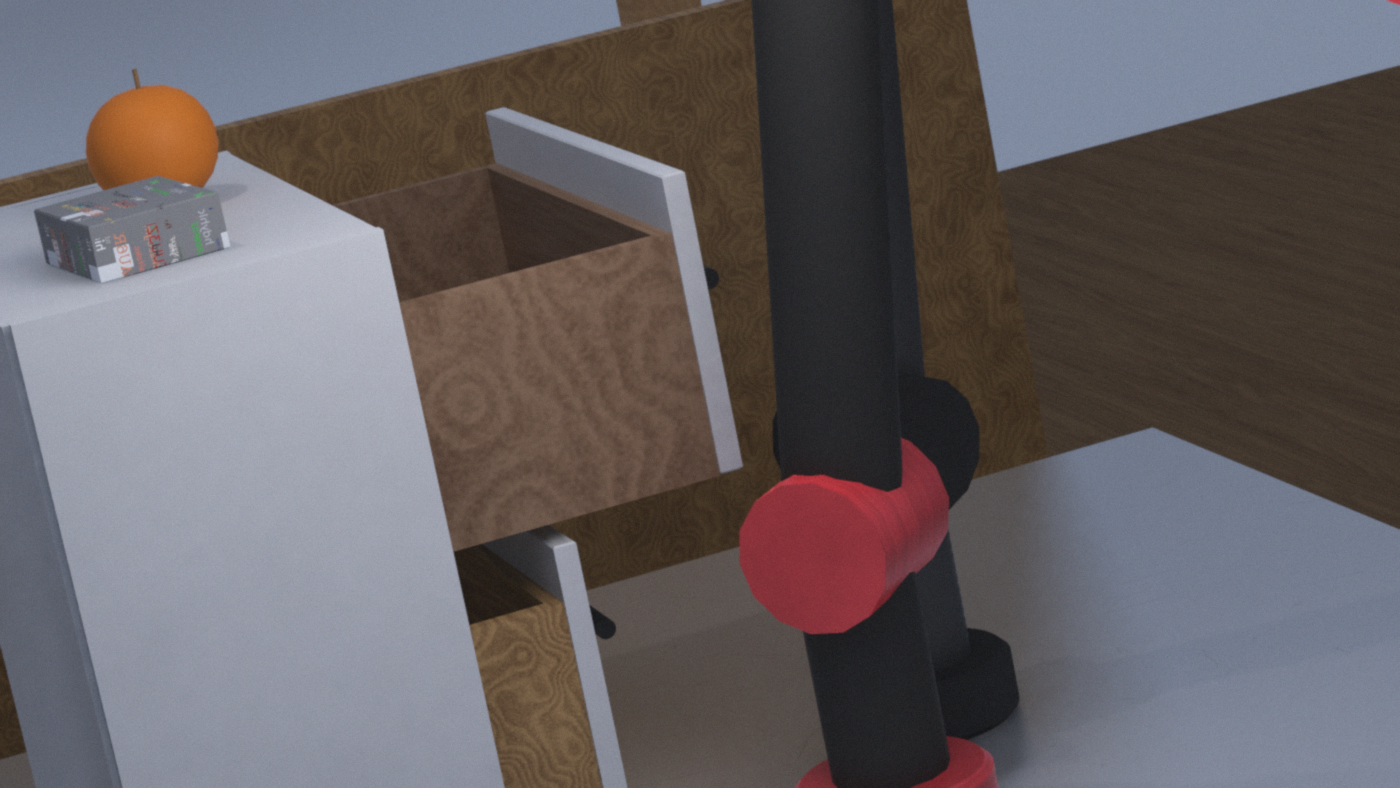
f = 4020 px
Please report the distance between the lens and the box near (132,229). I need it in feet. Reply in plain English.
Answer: In camera coordinates, the box near (132,229) has a depth of 6.3 ft.
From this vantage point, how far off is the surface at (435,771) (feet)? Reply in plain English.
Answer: The camera sees the surface at (435,771) at a depth of 6.4 ft.
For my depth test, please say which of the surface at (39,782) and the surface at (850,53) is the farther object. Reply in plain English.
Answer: Of the surface at (39,782) and the surface at (850,53), the one farther from the camera is the surface at (39,782).
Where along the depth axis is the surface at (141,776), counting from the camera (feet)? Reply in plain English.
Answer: The surface at (141,776) lies at roughly 6.3 ft from the camera.
